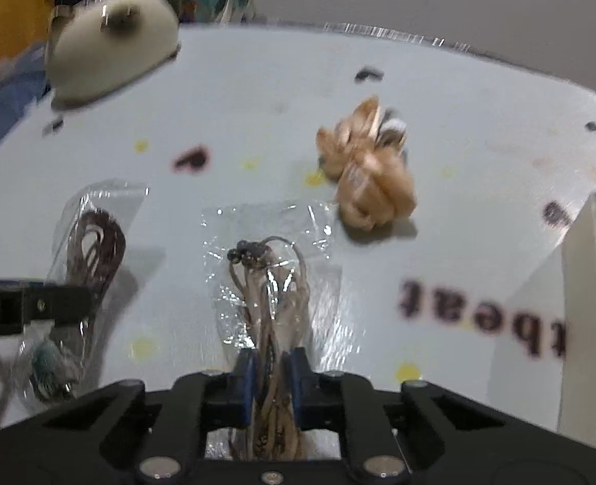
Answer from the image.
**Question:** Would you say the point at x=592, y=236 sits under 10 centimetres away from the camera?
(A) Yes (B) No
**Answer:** B

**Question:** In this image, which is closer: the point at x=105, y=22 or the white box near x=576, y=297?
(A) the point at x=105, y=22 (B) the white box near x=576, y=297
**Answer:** B

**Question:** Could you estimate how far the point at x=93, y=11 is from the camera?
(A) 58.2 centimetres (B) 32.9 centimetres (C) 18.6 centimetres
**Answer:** B

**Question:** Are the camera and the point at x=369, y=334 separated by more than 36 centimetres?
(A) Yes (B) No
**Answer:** B

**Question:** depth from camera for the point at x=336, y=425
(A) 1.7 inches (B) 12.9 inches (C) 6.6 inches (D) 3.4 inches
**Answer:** D

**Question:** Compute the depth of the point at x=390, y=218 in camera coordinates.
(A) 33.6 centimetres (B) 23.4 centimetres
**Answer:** B

